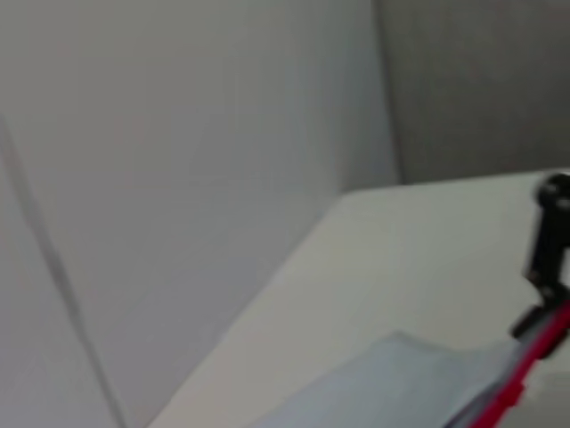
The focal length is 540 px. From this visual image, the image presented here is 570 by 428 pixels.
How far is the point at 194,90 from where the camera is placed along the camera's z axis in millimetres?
462

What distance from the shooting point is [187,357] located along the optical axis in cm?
44.6

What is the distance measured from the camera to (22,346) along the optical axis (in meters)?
0.315

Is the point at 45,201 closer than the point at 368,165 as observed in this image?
Yes

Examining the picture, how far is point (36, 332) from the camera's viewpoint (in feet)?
1.059

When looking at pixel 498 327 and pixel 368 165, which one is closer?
pixel 498 327

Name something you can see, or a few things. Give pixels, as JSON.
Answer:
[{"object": "zipper", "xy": [510, 391]}]

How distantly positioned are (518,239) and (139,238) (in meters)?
0.354

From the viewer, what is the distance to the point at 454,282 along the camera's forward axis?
1.587ft

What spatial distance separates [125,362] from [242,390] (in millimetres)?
94

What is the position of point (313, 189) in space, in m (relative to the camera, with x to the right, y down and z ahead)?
(0.041, -0.033, 0.656)

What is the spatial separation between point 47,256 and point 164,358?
0.134 meters

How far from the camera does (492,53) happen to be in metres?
0.800

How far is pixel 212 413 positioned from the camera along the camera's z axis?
1.331 feet

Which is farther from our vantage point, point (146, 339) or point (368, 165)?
point (368, 165)

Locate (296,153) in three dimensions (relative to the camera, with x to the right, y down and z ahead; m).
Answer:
(0.020, -0.072, 0.620)

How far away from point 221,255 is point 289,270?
0.117m

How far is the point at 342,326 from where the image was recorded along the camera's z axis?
46.5cm
